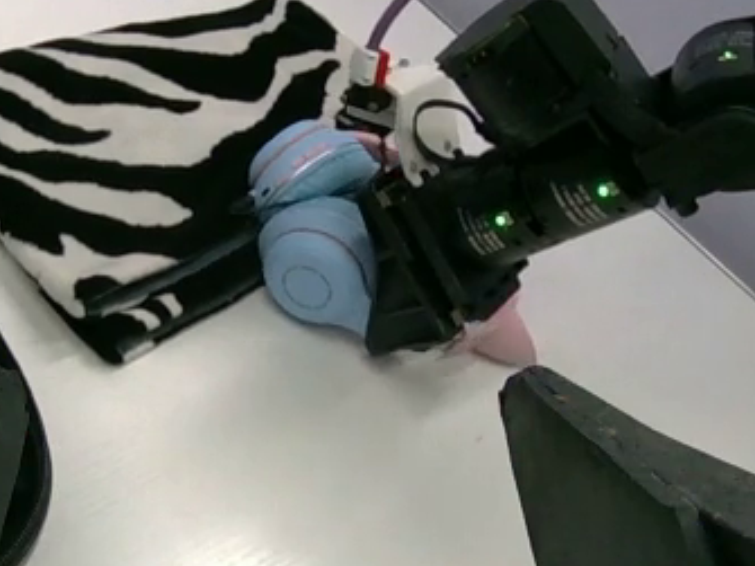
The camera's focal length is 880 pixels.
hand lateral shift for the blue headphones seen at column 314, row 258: Right by 17 millimetres.
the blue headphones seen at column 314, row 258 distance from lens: 536 millimetres.
